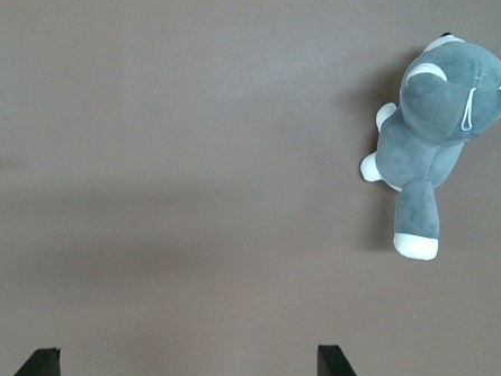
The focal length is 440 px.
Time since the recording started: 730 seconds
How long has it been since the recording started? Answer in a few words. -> 730 seconds
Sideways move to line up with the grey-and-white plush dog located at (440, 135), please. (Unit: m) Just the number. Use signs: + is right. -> +0.271
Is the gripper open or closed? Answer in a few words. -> Open, jaws apart
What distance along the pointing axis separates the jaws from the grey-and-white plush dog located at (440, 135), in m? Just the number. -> 0.346
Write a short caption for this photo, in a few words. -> Plush animal lying on a plain surface
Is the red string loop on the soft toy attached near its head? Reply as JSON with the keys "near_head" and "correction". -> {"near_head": true, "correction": "The string loop is white, not red."}
